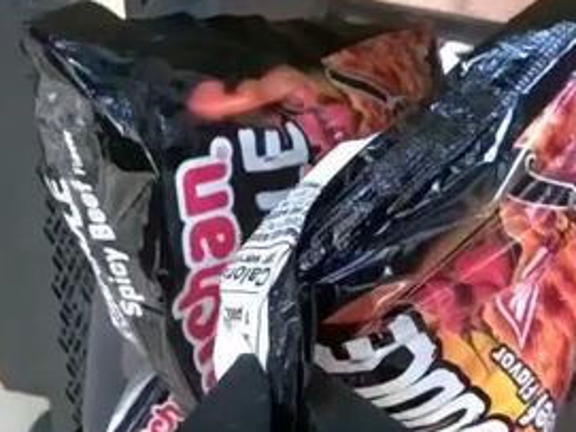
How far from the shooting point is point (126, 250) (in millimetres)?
131

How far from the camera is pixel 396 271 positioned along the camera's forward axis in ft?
0.372

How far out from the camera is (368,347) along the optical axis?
0.113 m

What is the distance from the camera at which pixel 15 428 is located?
1.407 m

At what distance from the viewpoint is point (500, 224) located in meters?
0.121

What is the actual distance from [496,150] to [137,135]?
0.205 ft

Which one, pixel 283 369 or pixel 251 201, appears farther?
pixel 251 201

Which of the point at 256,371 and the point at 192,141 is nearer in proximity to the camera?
the point at 256,371

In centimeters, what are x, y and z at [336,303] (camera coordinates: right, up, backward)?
(0.7, -1.4, -11.0)

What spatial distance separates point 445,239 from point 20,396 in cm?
144.8

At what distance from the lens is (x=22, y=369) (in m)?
1.343

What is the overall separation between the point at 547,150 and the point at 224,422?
3.07 inches

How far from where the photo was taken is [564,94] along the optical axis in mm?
125

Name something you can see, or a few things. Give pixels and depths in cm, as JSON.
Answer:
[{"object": "dark Fire Noodle packet", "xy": [373, 196], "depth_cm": 11.5}]

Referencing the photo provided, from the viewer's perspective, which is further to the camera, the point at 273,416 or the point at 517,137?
the point at 517,137

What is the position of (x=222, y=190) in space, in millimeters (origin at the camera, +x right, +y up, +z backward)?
(-12, 5, -127)

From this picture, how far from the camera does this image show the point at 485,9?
0.660 ft

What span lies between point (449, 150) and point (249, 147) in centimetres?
3.5
